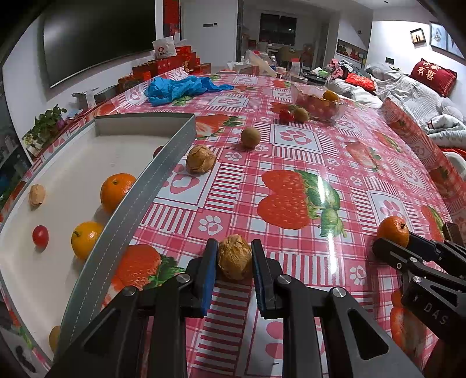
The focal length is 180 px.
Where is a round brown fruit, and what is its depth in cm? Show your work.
Pixel: (250, 135)
Endpoints: (240, 137), (260, 137)
Size in the image = 260 − 240 = 20 px
Physical size ≈ 2.4 cm
Depth = focal length × physical size ÷ size in the image = 180 × 2.4 ÷ 20 = 21.6 cm
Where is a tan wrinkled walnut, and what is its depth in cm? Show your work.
Pixel: (201, 159)
Endpoints: (188, 154), (212, 167)
Size in the image = √((212 − 188)² + (167 − 154)²) = 27 px
Physical size ≈ 2.8 cm
Depth = focal length × physical size ÷ size in the image = 180 × 2.8 ÷ 27 = 18.7 cm
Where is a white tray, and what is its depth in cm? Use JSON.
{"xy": [115, 149], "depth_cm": 20.9}
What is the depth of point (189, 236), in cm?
13.5
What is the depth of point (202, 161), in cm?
17.0
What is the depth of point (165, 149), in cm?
15.8
